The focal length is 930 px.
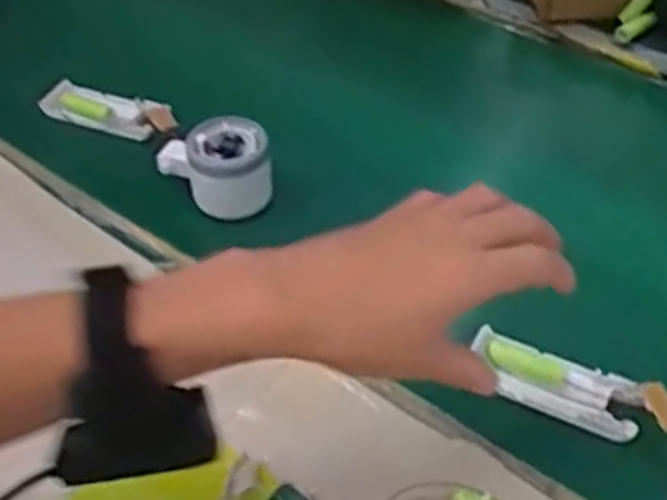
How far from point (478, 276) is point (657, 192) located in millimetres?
464

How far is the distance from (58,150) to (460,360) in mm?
519

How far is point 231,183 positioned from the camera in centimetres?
65.6

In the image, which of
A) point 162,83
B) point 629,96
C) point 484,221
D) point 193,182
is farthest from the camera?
point 162,83

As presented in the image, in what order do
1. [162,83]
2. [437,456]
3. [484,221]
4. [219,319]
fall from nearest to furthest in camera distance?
[219,319], [484,221], [437,456], [162,83]

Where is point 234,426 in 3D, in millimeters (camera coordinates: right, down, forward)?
(-57, 101, 529)

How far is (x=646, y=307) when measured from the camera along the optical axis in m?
0.826

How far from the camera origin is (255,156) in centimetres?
65.5

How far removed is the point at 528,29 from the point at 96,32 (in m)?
0.525

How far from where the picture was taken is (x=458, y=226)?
41.3 centimetres

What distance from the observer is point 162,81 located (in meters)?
1.182

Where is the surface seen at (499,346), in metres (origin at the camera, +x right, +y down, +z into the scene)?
(0.102, 0.060, 0.573)

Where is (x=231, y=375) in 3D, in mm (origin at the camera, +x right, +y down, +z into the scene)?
(-61, 75, 552)

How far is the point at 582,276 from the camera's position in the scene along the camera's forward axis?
0.860m

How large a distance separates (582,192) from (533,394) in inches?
13.52

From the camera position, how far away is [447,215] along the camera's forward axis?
41.6 centimetres

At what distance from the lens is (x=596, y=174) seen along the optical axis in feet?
2.746

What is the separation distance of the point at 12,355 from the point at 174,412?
0.070 m

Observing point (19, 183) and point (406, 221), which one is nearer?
point (406, 221)

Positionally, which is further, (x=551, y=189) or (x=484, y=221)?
(x=551, y=189)

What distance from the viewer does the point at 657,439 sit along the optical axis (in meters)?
0.527

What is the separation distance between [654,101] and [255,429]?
1.545ft

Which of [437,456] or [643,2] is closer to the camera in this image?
[437,456]
